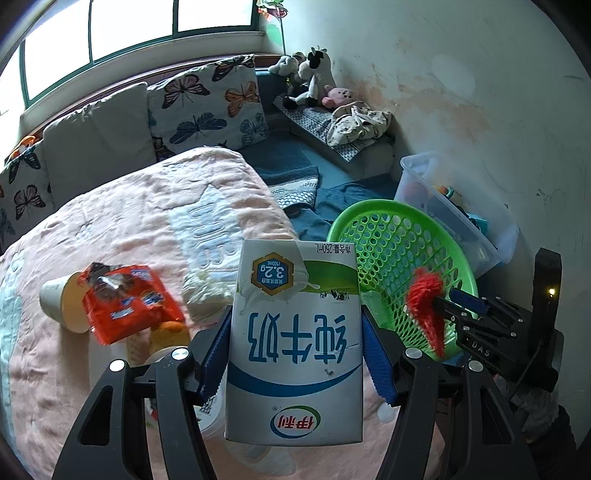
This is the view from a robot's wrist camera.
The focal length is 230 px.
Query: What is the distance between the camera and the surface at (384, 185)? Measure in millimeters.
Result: Somewhere near 951 millimeters.
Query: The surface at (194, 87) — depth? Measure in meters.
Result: That's 0.787 meters.
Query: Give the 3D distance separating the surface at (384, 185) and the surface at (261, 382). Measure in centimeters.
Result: It comes to 100.6 centimeters.
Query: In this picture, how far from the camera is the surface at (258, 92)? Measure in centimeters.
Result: 100.8 centimeters from the camera.
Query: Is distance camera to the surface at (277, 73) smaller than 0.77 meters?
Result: No
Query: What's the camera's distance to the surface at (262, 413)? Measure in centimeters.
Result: Estimated at 7.7 centimeters.
